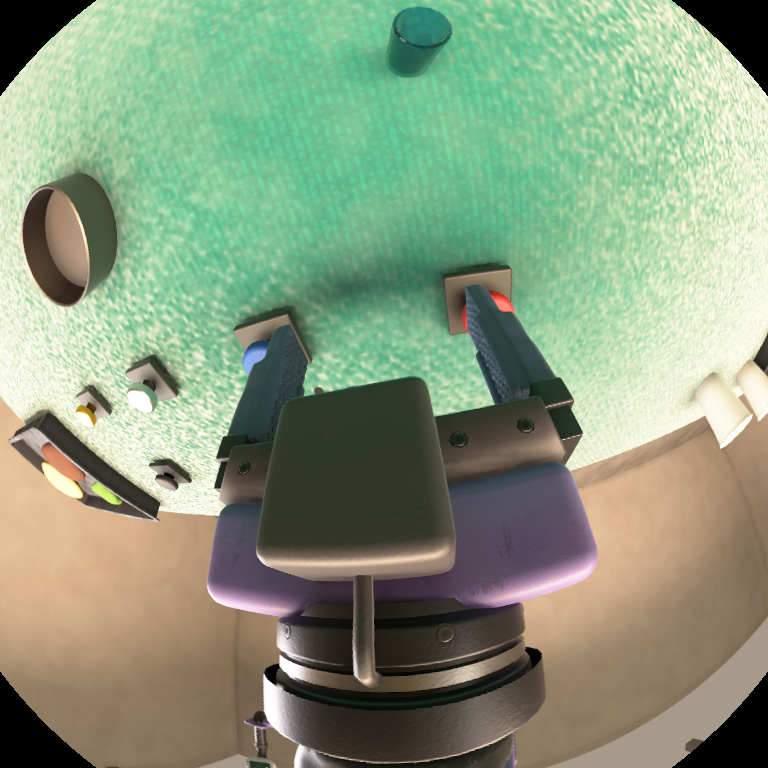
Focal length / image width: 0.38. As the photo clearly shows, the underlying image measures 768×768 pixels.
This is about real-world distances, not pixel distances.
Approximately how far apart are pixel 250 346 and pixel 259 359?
0.012 m

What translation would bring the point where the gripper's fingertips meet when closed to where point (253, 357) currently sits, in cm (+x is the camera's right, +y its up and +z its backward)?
(-8.9, -1.4, -3.3)

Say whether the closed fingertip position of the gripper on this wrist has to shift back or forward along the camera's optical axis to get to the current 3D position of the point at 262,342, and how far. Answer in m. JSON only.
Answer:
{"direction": "forward", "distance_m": 0.033}

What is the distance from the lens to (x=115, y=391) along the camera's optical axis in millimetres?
253

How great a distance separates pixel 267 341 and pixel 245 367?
0.087 ft

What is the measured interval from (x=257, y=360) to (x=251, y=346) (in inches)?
0.43

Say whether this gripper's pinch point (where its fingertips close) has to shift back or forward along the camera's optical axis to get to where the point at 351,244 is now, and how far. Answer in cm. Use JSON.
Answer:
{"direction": "forward", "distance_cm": 1.9}

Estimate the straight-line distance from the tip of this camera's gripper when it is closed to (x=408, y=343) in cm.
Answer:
8.3

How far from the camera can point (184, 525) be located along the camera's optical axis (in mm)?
2346

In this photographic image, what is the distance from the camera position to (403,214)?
0.526ft

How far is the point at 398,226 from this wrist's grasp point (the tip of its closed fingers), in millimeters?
70

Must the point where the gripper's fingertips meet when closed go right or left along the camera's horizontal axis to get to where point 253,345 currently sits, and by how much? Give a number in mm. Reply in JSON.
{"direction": "left", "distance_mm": 89}

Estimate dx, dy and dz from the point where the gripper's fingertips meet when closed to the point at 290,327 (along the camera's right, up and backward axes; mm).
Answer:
(-49, -2, 5)

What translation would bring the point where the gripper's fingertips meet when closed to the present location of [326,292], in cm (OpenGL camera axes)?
(-3.9, 3.3, -4.3)

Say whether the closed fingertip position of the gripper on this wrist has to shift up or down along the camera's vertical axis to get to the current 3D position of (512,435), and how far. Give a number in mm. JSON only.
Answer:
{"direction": "down", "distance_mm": 45}

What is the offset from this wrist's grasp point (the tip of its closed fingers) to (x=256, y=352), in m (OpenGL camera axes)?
(-0.086, -0.011, -0.030)

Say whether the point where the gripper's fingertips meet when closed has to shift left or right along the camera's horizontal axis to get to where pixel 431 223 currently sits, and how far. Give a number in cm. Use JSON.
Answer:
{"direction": "right", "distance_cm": 3.2}

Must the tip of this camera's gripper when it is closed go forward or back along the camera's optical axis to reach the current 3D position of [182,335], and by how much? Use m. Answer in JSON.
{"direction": "forward", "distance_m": 0.056}

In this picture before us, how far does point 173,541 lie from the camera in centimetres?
211.2

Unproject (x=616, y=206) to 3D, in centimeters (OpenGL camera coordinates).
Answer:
(17.9, 13.7, -14.1)
